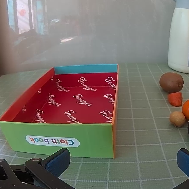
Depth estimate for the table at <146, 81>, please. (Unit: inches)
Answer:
16 in
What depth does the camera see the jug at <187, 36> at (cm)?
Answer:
40 cm
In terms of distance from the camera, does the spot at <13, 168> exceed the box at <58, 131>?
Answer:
no
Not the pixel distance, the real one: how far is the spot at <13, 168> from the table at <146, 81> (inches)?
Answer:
15 in
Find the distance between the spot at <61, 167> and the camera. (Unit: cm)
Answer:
11 cm
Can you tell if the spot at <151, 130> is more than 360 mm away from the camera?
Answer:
no
